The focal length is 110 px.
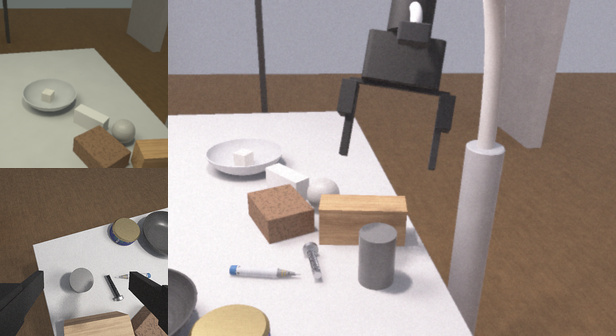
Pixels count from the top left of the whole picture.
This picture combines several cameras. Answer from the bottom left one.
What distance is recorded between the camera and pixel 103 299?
301 millimetres

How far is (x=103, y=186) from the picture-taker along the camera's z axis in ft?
5.425

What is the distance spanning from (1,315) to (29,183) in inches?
74.38

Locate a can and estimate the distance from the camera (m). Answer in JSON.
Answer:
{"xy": [124, 231], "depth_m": 0.344}

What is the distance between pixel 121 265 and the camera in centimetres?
34.2

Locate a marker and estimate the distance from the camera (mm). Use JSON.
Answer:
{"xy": [127, 275], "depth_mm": 320}

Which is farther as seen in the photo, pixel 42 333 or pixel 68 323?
pixel 42 333

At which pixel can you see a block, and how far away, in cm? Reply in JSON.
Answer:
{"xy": [100, 325], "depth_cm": 22.3}

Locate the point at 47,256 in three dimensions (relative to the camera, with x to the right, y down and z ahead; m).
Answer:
(-0.107, 0.013, 0.322)

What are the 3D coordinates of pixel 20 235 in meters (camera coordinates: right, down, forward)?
(-0.709, -0.182, 1.220)

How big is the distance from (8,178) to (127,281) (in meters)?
1.995

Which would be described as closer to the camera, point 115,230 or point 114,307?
point 114,307

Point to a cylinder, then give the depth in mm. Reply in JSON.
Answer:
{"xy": [81, 280], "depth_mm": 236}

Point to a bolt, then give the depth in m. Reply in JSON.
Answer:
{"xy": [115, 290], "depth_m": 0.299}

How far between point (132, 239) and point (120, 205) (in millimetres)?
1390

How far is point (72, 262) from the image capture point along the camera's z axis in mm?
325

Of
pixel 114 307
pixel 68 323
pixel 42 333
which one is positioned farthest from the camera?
pixel 42 333

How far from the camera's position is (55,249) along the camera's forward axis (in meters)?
0.333

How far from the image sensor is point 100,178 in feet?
5.604

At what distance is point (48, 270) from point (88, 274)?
12.6 cm

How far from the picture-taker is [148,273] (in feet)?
1.087

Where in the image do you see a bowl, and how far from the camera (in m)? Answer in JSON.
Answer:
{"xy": [166, 233], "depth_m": 0.399}

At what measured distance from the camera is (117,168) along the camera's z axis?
1833mm
